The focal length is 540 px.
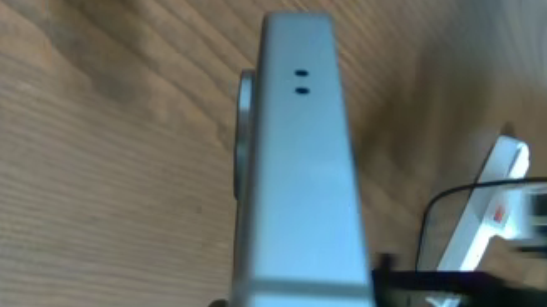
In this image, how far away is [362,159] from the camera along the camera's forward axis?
419mm

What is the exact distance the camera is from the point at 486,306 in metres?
0.296

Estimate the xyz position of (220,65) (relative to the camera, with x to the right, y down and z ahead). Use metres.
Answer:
(-0.027, -0.045, 0.279)

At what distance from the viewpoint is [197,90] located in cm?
27.4

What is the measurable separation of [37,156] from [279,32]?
15.0 centimetres

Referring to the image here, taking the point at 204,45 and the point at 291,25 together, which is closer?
the point at 291,25

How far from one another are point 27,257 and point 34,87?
0.251 ft

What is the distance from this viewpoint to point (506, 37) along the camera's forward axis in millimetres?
546

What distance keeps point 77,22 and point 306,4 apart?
140 mm

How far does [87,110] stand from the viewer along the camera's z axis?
23.2 cm

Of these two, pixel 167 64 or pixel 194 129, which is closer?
pixel 167 64

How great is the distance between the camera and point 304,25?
0.114 m

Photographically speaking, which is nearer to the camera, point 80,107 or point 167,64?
point 80,107

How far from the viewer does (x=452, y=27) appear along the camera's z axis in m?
0.456

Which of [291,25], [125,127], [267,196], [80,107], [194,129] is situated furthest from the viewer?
[194,129]

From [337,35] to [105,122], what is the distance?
165mm

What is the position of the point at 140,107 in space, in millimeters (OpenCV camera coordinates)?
(-62, -21, 251)

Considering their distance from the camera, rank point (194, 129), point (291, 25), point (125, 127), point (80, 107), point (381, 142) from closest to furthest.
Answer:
point (291, 25) < point (80, 107) < point (125, 127) < point (194, 129) < point (381, 142)

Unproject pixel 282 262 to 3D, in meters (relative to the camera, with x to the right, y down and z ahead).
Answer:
(0.001, 0.014, 0.070)

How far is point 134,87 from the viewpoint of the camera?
245 mm

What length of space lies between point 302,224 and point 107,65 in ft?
0.591

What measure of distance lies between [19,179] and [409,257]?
42.4cm

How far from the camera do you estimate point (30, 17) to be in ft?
0.656
